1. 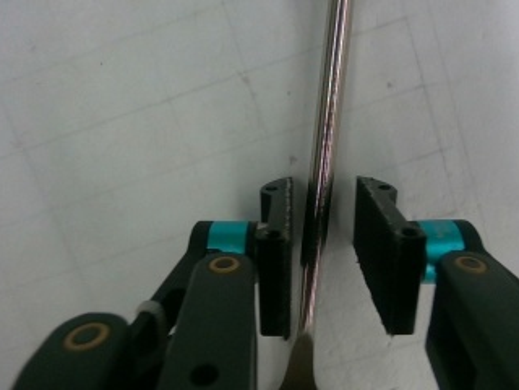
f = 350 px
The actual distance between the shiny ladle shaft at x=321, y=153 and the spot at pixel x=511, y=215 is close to 5.8cm.
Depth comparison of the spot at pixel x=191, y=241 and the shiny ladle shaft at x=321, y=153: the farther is the shiny ladle shaft at x=321, y=153.
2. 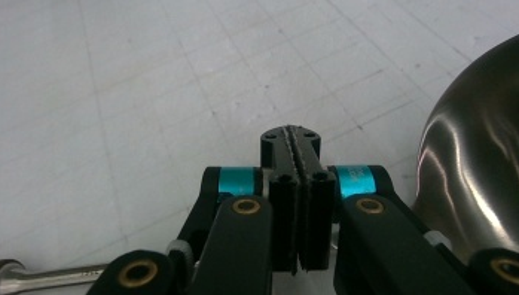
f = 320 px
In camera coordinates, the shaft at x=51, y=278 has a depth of 10.5cm.
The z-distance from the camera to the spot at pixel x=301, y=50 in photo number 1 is 9.4cm.
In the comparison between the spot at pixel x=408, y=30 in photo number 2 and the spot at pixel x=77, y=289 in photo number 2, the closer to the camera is the spot at pixel x=77, y=289 in photo number 2.
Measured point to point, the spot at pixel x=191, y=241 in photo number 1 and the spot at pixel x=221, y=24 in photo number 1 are 5.8cm apart.
